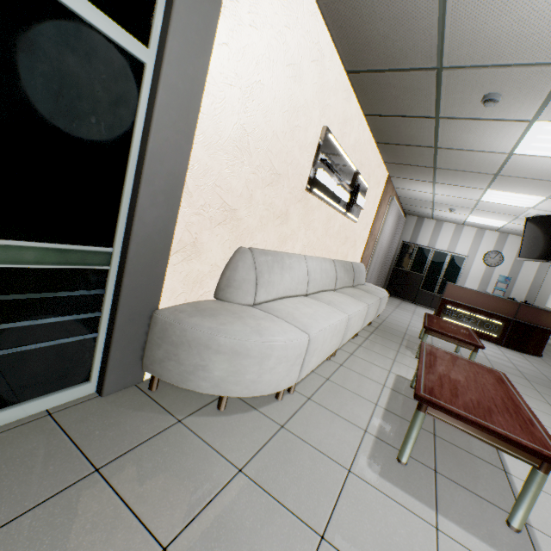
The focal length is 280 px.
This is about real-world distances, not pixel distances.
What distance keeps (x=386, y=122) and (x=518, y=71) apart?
1.74m

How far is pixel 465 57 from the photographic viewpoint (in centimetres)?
253

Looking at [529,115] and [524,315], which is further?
[524,315]

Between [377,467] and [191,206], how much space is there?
2177mm

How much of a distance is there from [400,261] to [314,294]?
26.7 ft

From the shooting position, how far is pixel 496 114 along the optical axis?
324cm

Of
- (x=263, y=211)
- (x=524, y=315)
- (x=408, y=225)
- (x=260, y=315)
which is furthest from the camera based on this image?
(x=408, y=225)

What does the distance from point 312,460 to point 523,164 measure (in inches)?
207

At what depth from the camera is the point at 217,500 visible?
1335mm

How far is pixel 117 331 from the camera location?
1.72m

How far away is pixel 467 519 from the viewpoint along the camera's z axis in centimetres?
162

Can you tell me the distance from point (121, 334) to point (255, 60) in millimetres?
2145

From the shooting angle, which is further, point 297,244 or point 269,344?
point 297,244

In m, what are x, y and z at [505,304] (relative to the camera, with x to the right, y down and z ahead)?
(5.77, 0.72, 6.91)

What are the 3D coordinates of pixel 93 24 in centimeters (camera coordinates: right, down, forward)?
(-82, -113, 124)

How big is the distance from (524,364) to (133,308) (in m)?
7.54

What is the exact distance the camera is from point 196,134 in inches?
71.0

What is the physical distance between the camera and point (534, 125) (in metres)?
3.24

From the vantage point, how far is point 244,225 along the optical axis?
252 cm

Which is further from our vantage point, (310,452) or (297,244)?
(297,244)

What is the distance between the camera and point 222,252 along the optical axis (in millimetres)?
2383

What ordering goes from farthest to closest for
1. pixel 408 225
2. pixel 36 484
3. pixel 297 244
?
pixel 408 225 > pixel 297 244 > pixel 36 484

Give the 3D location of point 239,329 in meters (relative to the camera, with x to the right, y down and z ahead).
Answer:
(-0.24, 0.36, 1.87)
